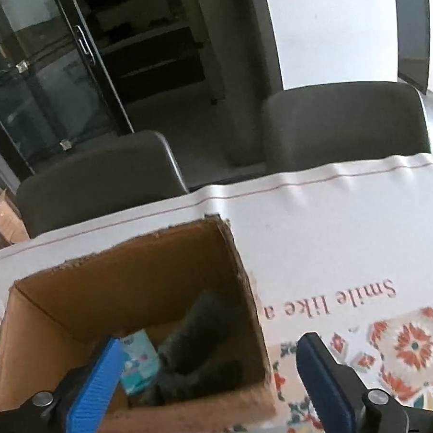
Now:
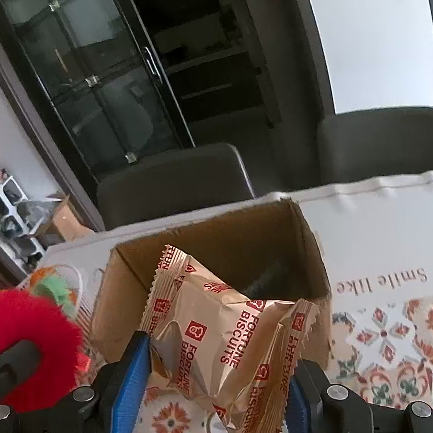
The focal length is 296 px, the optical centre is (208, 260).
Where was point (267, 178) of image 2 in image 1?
[212, 157]
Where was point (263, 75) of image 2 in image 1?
[205, 50]
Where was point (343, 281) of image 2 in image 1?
[293, 300]
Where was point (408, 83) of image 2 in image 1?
[365, 57]
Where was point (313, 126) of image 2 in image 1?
[259, 104]
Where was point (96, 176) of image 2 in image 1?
[32, 167]
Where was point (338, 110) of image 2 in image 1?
[287, 86]
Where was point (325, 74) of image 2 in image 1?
[274, 47]
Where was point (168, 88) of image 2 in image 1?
[103, 70]
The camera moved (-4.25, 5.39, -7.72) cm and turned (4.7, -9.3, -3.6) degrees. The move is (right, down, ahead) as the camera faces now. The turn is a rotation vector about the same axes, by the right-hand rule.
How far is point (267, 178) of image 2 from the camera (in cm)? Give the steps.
In image 1: (212, 157)
Lens distortion: small
Corrected for the turn = (212, 157) rotated by (-4.7, 9.3, 3.6) degrees = (266, 184)
Parallax in y = 184 - 178 = 6 px, too small to triangulate
Estimated depth ~ 191.8 cm
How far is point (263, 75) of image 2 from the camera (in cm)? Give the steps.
In image 1: (205, 50)
Lens distortion: too large to triangulate
Estimated depth ~ 130.2 cm
